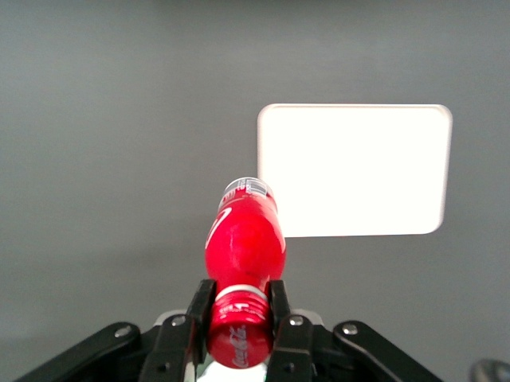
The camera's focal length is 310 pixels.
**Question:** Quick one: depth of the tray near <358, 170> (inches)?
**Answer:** 24.5in.

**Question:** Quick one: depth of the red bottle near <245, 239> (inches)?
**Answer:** 6.5in.

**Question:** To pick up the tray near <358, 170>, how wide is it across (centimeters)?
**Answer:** 26.6cm.

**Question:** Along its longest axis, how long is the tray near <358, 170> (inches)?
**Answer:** 15.5in.

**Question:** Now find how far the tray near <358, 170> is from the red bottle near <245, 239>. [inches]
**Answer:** 19.9in.

